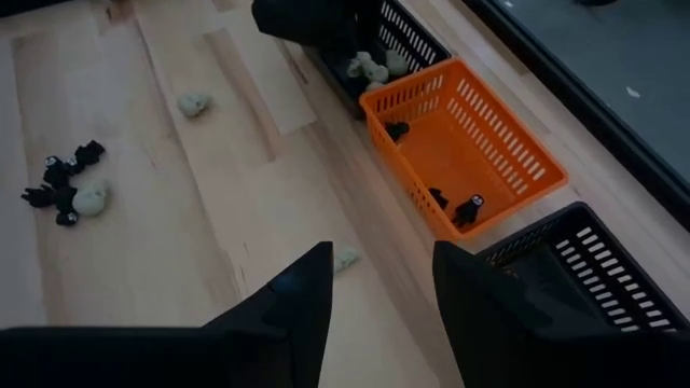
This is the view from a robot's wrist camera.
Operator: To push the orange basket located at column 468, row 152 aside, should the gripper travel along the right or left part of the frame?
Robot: right
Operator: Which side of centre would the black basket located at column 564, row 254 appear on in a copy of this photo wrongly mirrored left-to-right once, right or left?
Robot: left
